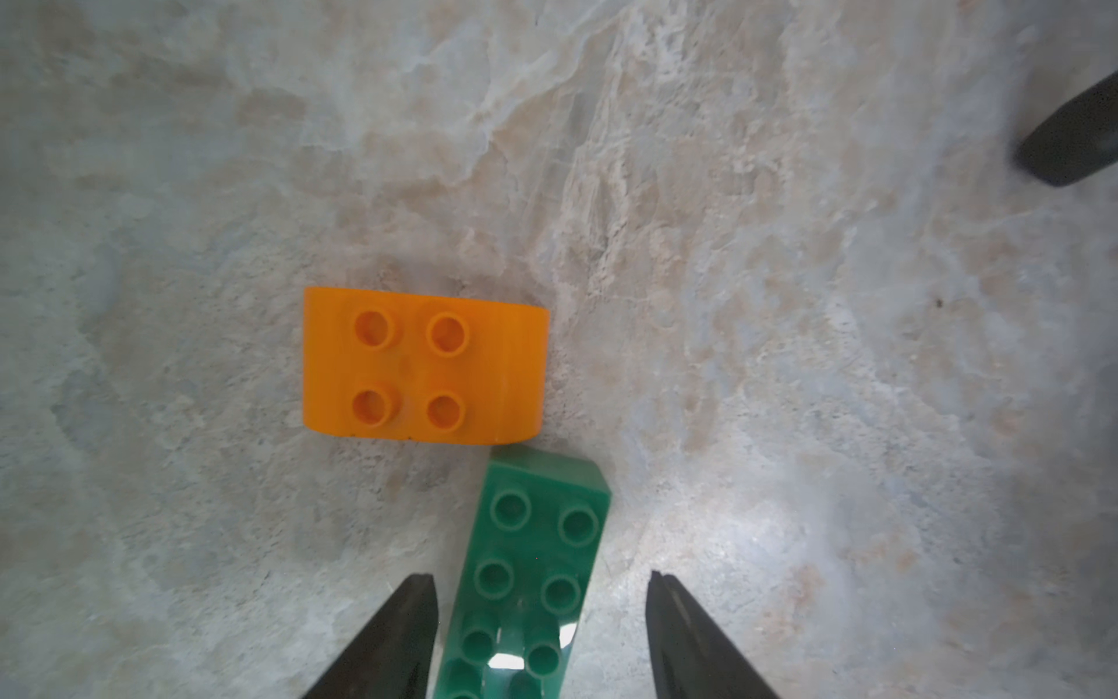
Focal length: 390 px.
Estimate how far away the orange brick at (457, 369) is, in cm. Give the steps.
Actual size ≈ 5.5 cm
Opposite edges: (303, 359), (545, 376)
Apparent size = √((545 − 303)² + (376 − 359)²) = 243 px
Distance from the camera = focal length × actual size ÷ apparent size = 390 × 5.5 ÷ 243 = 8.8 cm
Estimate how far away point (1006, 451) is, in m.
0.118
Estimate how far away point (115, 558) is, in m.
0.102
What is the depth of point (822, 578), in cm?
11.9
